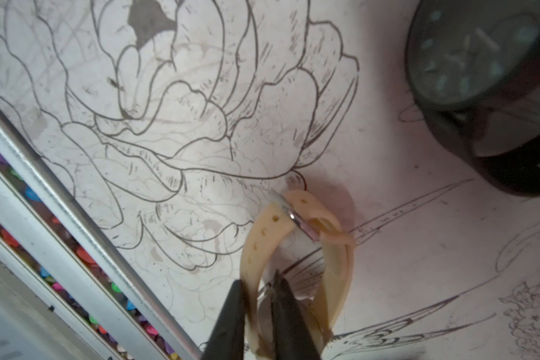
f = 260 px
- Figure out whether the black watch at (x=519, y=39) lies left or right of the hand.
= right
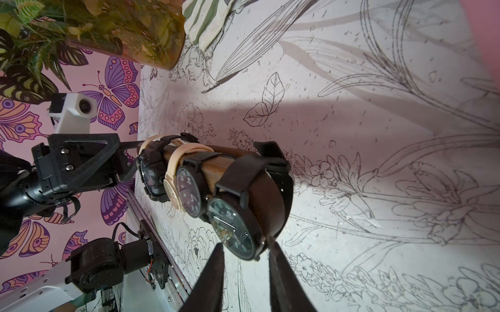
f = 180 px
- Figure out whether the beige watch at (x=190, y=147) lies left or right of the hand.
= left
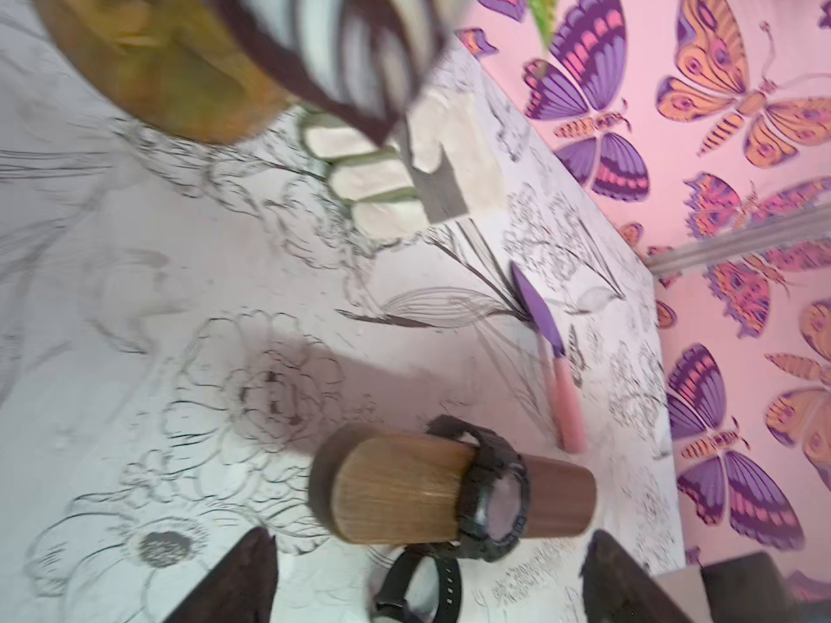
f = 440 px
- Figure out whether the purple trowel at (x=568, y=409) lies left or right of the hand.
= right
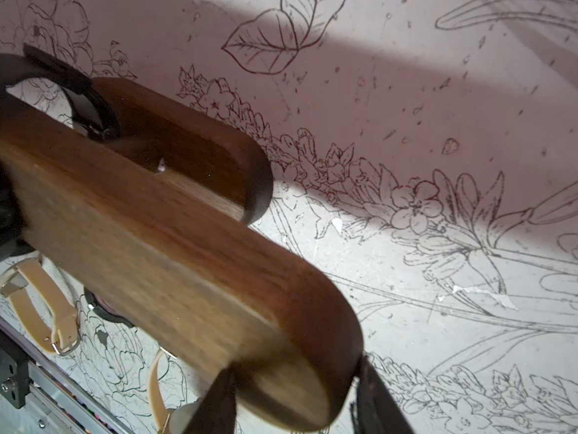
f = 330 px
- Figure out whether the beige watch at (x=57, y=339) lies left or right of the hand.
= left
